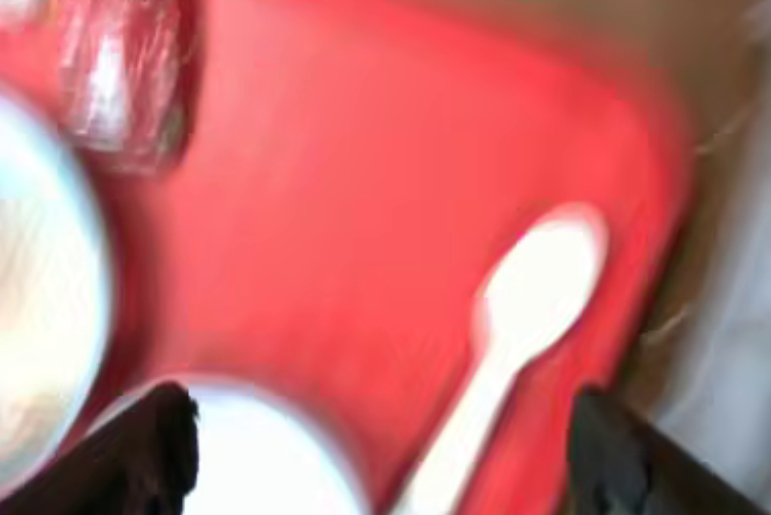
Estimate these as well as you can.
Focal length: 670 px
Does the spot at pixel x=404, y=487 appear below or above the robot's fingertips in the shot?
The spot at pixel x=404, y=487 appears below the robot's fingertips in the shot.
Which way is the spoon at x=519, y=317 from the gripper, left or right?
For the spoon at x=519, y=317, it's right.
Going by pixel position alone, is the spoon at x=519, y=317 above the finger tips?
Yes.
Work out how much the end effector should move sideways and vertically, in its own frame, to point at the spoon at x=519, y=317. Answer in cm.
It's 5.4 cm to the right and 8.7 cm down in the gripper's frame.
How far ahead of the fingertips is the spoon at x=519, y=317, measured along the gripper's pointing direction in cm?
The spoon at x=519, y=317: 14.0 cm.
